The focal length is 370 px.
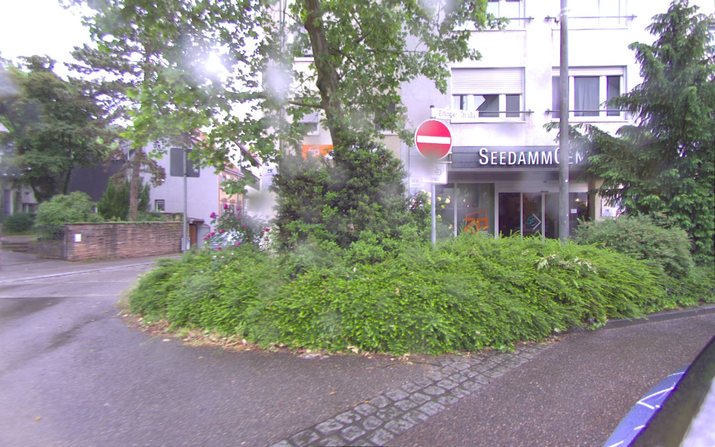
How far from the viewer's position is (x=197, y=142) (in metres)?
7.65

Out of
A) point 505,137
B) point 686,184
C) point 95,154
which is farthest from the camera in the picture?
point 95,154

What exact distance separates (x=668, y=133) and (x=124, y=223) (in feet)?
81.1

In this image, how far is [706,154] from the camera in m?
7.07

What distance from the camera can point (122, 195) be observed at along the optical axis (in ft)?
83.4

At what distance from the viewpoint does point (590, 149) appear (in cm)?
857

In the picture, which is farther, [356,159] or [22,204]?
[22,204]

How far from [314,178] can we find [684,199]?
672 centimetres

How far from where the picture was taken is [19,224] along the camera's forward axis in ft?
84.9

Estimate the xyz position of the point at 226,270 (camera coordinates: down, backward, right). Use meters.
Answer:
(0.76, -5.64, -1.92)

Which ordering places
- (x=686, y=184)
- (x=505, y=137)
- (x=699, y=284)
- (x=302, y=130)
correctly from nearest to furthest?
1. (x=302, y=130)
2. (x=699, y=284)
3. (x=686, y=184)
4. (x=505, y=137)

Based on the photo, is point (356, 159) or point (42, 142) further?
point (42, 142)

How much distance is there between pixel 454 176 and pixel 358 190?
25.9 feet

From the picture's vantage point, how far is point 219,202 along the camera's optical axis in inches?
1246

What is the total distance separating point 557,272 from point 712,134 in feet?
16.7

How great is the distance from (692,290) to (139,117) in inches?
401

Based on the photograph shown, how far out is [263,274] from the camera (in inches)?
211

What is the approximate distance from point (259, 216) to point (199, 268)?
2.15 m

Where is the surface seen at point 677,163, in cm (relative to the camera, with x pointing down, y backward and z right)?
(-104, -717, 629)

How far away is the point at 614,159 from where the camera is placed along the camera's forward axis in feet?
26.5

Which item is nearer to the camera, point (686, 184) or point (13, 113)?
point (686, 184)

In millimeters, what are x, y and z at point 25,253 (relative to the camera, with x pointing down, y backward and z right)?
(1707, -19028, -16837)

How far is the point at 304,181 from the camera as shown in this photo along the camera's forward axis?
624 cm
